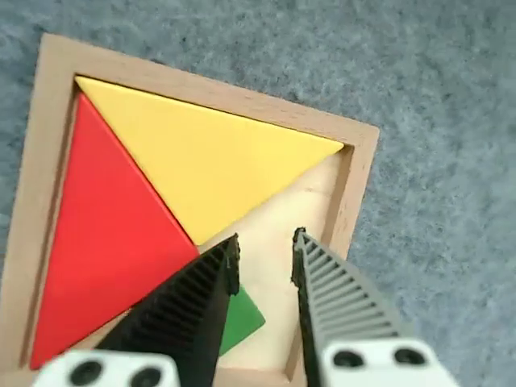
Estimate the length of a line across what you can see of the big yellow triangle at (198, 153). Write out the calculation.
True size ≈ 4.2 cm
Edge pixels: (181, 224), (210, 109)
Size in pixels = √((210 - 181)² + (224 - 109)²) = 119 px
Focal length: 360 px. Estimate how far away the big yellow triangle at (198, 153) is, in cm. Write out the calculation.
Distance = focal length × true size / size in pixels = 360 × 4.2 / 119 = 12.7 cm
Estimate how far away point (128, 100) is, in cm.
12.0
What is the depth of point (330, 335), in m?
0.08
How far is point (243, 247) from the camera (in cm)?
14.6
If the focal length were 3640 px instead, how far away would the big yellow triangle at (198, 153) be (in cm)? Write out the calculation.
Distance = focal length × true size / size in pixels = 3640 × 4.2 / 119 = 128.5 cm
